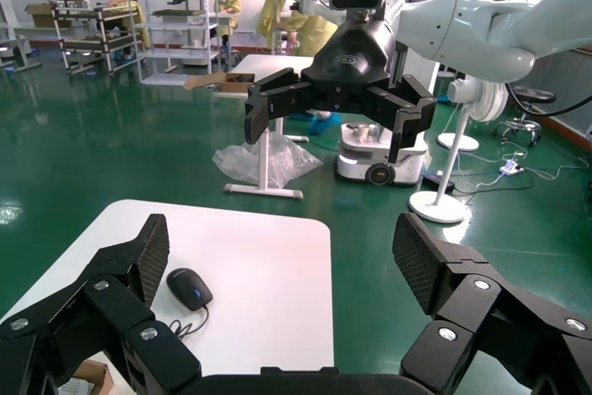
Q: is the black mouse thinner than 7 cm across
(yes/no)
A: yes
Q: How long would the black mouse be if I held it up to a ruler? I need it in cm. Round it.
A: roughly 8 cm
